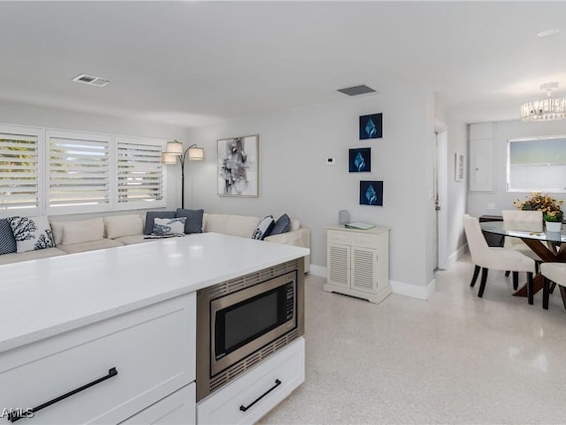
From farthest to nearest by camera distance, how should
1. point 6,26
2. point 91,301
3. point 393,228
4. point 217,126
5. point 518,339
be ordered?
point 217,126 → point 393,228 → point 518,339 → point 6,26 → point 91,301

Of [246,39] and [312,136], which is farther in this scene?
[312,136]

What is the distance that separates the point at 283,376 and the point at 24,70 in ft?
11.9

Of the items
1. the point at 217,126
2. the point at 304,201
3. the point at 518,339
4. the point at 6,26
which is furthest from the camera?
the point at 217,126

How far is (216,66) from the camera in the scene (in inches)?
124

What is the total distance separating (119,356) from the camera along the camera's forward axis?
1157 millimetres

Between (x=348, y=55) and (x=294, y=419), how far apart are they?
9.05ft

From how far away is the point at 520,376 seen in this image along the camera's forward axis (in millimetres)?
2295

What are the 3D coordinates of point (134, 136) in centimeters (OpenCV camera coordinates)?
(-256, -131, 578)

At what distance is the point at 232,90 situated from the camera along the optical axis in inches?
156

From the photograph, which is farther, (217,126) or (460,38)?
(217,126)

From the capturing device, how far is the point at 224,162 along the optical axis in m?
5.88

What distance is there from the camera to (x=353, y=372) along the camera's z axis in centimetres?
236

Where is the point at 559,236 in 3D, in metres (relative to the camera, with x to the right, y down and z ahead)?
(2.94, 0.25, 3.54)

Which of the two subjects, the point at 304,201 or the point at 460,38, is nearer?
the point at 460,38

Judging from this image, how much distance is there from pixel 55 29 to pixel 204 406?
268 cm

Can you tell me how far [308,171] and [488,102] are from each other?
255cm

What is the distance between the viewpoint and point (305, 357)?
2.55 m

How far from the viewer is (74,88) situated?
3822mm

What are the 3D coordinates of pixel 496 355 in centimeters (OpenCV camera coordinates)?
(165, 110, 257)

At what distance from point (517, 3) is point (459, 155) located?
386 centimetres

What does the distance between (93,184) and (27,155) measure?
36.5 inches

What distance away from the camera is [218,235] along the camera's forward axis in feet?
8.68
